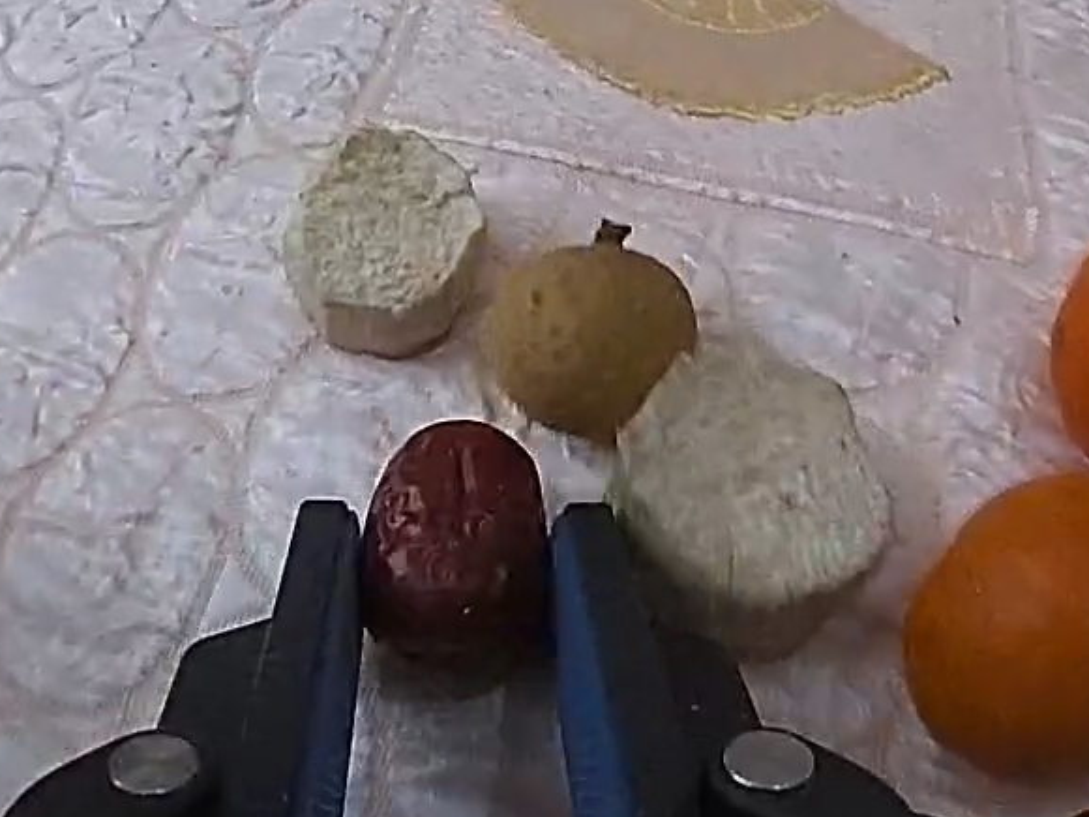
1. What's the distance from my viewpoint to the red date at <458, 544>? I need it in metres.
0.114 m.
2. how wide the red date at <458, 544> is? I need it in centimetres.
1.9 cm.
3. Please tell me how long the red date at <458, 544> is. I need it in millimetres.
28 mm.
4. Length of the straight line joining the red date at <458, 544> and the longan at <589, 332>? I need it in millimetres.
30 mm.
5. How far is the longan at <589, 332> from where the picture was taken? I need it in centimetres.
13.0 cm.
